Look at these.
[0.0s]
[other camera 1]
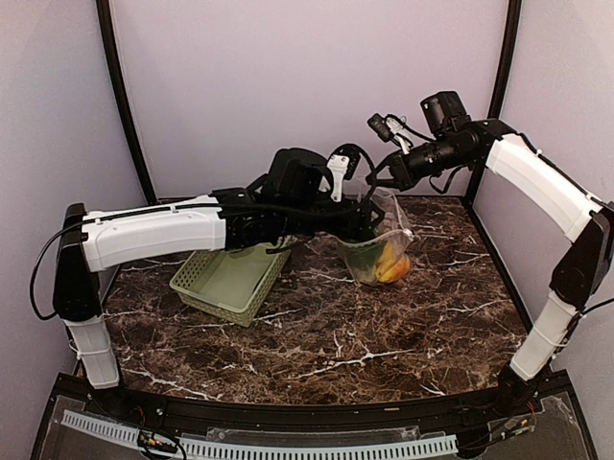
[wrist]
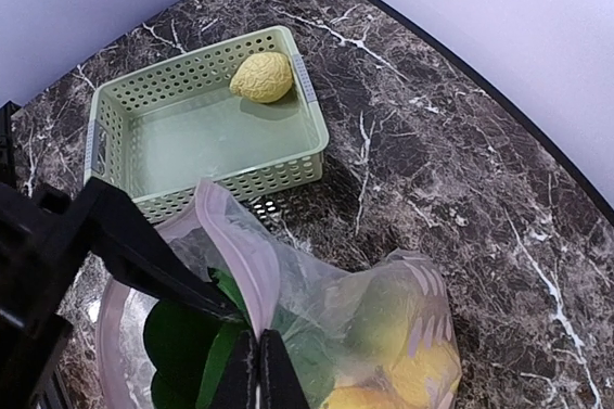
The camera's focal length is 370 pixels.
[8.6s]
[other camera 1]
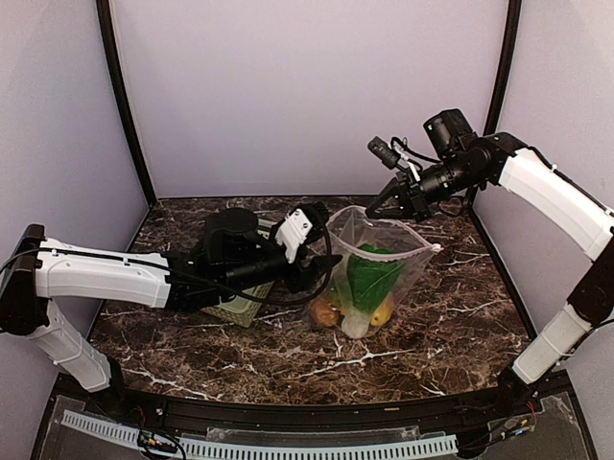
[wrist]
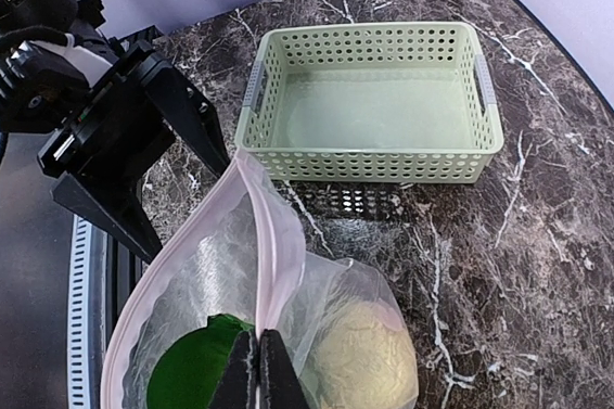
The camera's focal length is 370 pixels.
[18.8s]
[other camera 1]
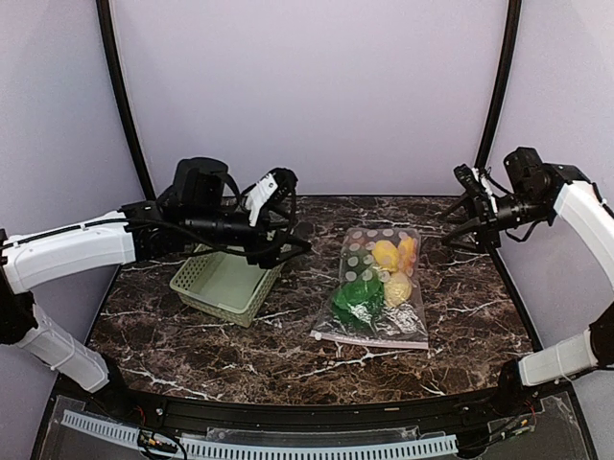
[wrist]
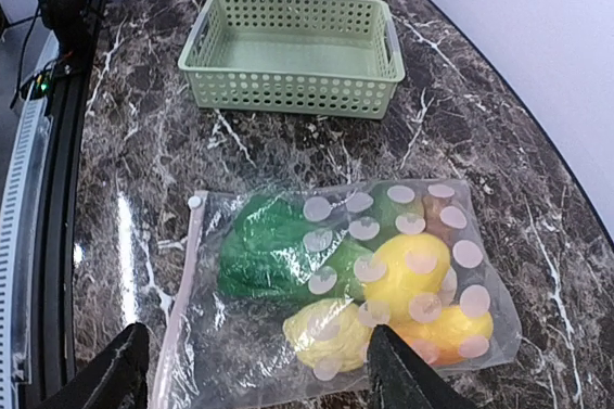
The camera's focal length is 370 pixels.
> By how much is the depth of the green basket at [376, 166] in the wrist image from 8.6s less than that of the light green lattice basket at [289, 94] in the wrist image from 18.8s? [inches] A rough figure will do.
4 inches
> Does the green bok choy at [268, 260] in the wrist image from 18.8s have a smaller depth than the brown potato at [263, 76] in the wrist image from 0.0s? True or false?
True
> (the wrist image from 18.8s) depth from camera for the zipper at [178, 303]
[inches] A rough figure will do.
Around 14 inches
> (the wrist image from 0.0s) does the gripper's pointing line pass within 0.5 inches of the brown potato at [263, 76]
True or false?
False
